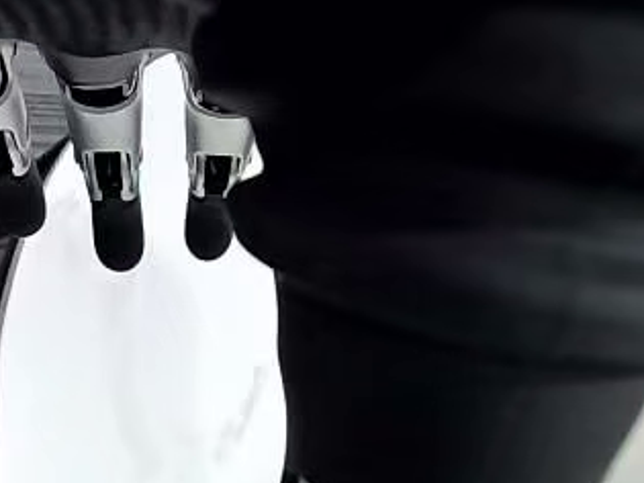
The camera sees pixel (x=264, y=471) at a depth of 15.8 in.
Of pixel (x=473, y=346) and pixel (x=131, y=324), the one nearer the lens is pixel (x=473, y=346).
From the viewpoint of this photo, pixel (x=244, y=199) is 2.8 in away.
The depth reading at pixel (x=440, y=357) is 2.5 in.
